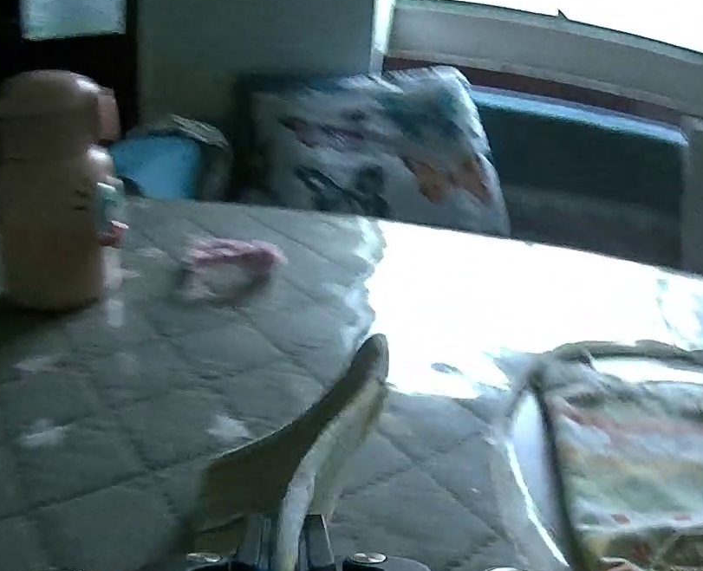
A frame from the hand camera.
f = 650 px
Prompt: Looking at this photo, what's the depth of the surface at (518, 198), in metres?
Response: 1.865

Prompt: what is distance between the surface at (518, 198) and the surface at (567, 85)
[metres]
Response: 0.642

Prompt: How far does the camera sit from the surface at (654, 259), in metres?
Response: 1.800

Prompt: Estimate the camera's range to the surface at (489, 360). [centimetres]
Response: 38.5

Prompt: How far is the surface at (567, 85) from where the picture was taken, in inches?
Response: 85.8

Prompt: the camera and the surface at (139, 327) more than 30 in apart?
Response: no

